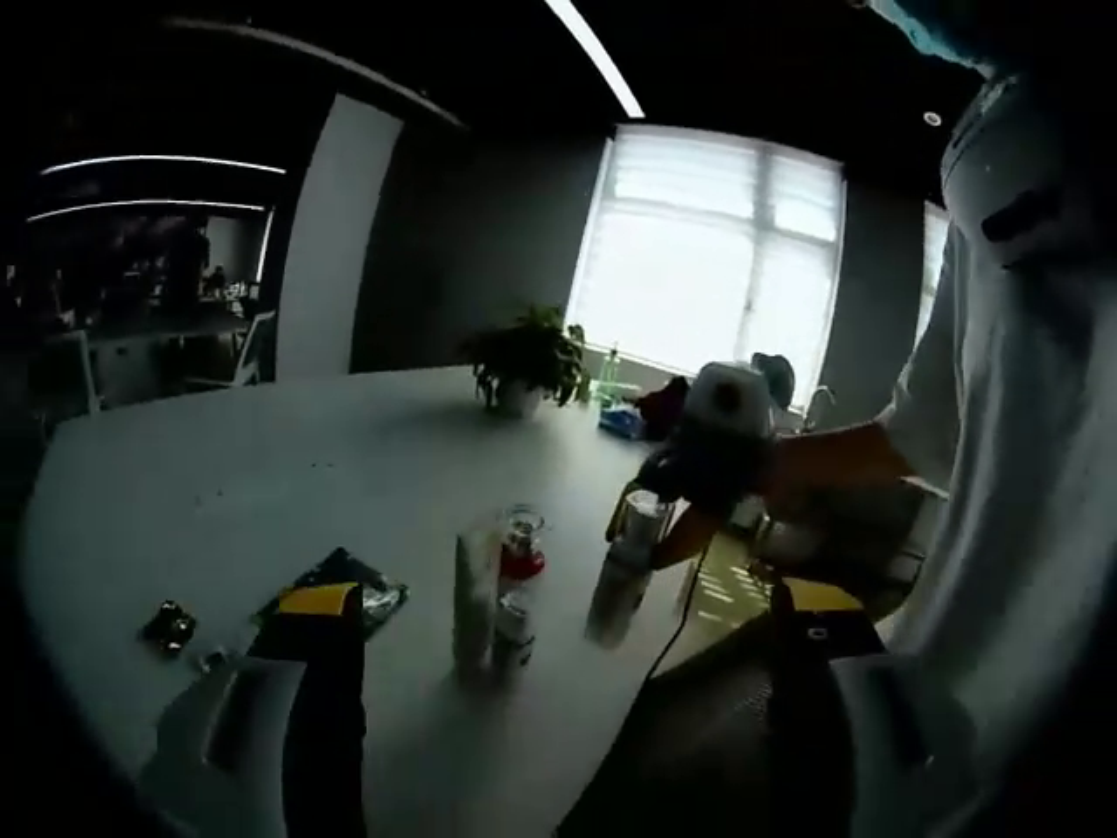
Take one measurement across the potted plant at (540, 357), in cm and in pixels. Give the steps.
Real span ≈ 34.2 cm
Edges: (474, 377), (583, 345)
Span in the image = √((583 - 474)² + (377 - 345)²) = 114 px
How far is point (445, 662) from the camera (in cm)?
28.8
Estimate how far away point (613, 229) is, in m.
2.35
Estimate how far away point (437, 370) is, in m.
1.49
